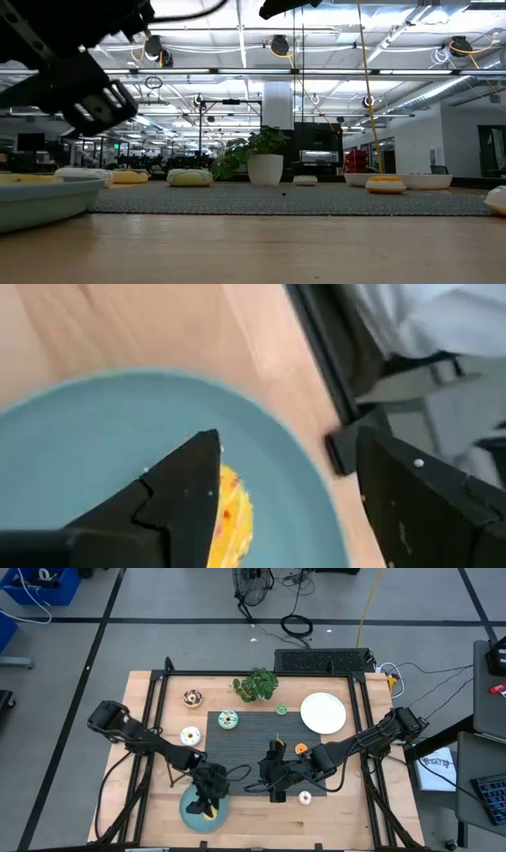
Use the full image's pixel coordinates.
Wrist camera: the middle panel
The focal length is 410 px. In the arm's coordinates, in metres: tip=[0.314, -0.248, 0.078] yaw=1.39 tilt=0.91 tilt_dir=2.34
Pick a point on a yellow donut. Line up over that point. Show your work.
Yellow donut: at (234, 495)
Spot straight below the gripper: (159, 466)
Error right in the image ≈ 0.030 m
Error up in the image ≈ -0.012 m
Image right, in the arm's axes = (cos(yaw), sin(yaw)) = (cos(1.39), sin(1.39)) = (0.180, 0.984)
Image up, in the arm's axes = (-sin(yaw), cos(yaw)) = (-0.984, 0.180)
Move = error right · image right + error up · image up = 0.030 · (0.180, 0.984) + (-0.012) · (-0.984, 0.180) = (0.017, 0.027) m
New position = tip + move = (0.314, -0.248) + (0.017, 0.027) = (0.331, -0.221) m
Distance to move = √(0.017² + 0.027²) = 0.032 m
Already lined up (within 0.02 m)? 0.032 ≥ 0.02, so no
